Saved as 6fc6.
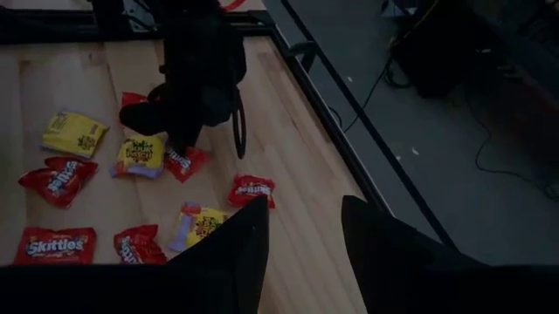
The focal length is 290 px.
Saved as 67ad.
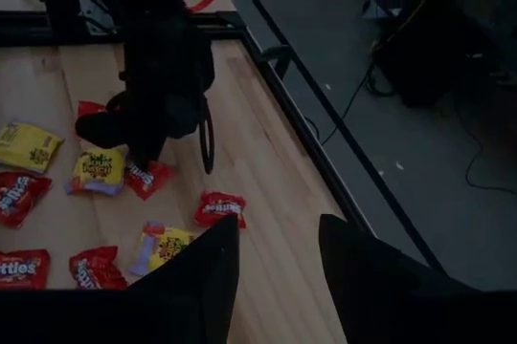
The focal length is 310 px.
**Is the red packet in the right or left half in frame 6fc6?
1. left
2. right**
1. left

